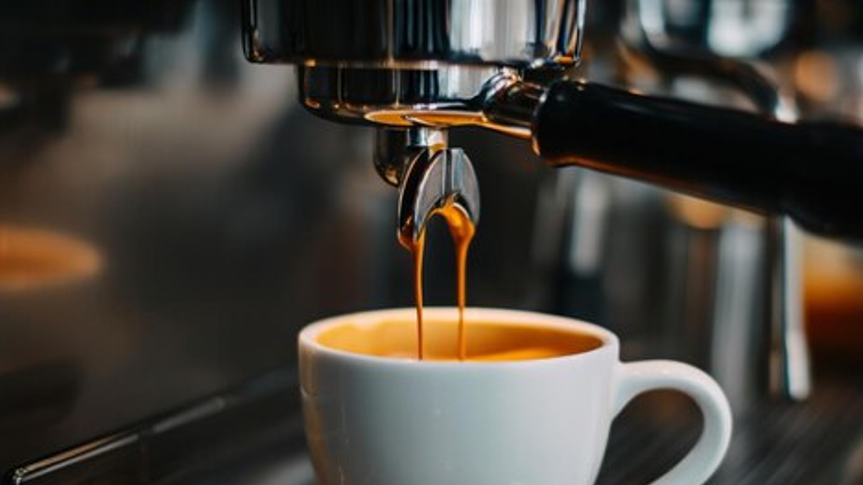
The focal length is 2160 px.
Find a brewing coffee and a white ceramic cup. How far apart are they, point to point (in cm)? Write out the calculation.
Brewing coffee: at (447, 342), depth ~ 52.6 cm
White ceramic cup: at (480, 460), depth ~ 46.8 cm
Offset in the image plane ~ 2.6 cm
Depth offset = 52.6 - 46.8 = 5.8 cm
Distance = sqrt(offset in the image plane**2 + depth offset**2) = sqrt(2.6**2 + 5.8**2) = 6.4 cm
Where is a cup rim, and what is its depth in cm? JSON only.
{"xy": [452, 314], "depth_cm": 53.0}
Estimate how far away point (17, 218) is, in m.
0.48
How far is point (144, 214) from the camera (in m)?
0.52
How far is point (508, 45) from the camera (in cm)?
43.7
